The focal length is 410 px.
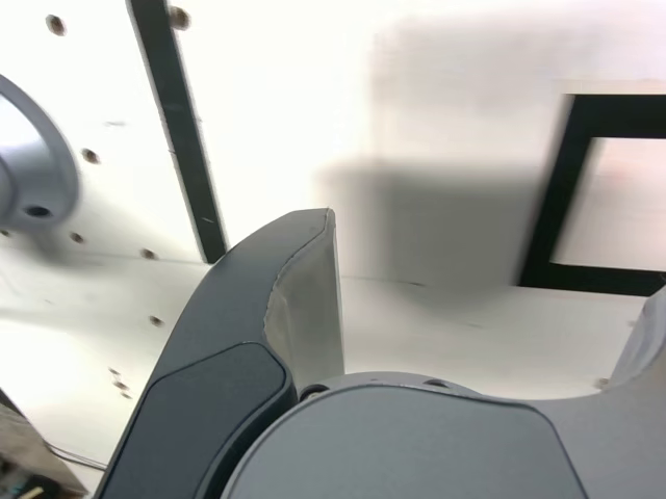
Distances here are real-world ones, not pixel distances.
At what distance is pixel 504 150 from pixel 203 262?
0.617 ft

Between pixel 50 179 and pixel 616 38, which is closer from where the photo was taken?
pixel 616 38

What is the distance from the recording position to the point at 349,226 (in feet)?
0.74

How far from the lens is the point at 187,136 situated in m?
0.21

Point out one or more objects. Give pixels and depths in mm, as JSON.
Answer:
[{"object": "strip", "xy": [182, 135], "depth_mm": 212}]

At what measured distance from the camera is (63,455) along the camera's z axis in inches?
19.96

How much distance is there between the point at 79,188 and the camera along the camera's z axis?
24.6 cm

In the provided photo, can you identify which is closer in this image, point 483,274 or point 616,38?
point 616,38

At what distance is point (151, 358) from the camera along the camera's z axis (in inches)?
13.42

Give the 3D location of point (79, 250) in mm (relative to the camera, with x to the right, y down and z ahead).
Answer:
(-173, 0, 278)

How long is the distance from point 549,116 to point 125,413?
1.461ft

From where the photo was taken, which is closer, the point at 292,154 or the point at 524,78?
the point at 524,78

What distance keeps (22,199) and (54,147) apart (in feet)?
0.12

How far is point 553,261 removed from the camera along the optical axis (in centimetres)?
21.6

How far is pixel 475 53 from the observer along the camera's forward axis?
16.6cm

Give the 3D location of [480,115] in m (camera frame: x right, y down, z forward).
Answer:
(0.067, -0.060, 0.180)

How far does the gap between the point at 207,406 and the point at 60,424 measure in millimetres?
516

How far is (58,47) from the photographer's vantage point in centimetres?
19.6
